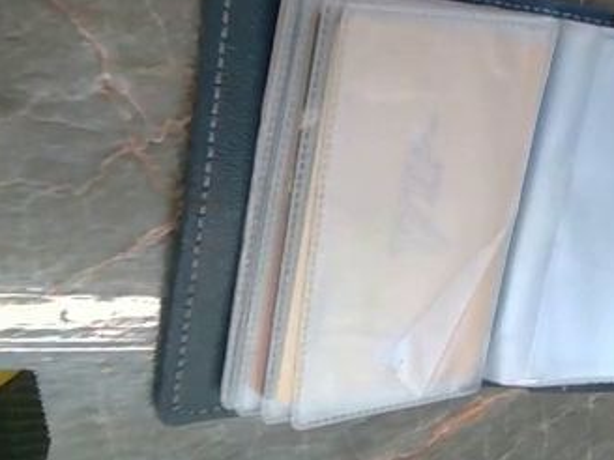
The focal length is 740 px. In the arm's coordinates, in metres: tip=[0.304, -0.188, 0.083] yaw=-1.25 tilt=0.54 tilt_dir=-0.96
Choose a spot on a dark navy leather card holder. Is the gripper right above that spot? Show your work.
Dark navy leather card holder: pixel (474, 227)
Where the gripper would land: (211, 223)
Offset right in the picture ~ 0.060 m
Offset up in the picture ~ -0.012 m
Picture right, in the arm's axes = (cos(yaw), sin(yaw)) = (cos(-1.25), sin(-1.25)) = (0.315, -0.949)
Picture up, in the arm's axes = (-sin(yaw), cos(yaw)) = (0.949, 0.315)
Move = offset right * picture right + offset up * picture up = 0.060 * (0.315, -0.949) + (-0.012) * (0.949, 0.315) = (0.008, -0.061) m
New position = tip + move = (0.304, -0.188) + (0.008, -0.061) = (0.312, -0.249) m
Length of the move = sqrt(0.008**2 + (-0.061)**2) = 0.062 m
Lined up (within 0.02 m)? 0.062 >= 0.02, so no
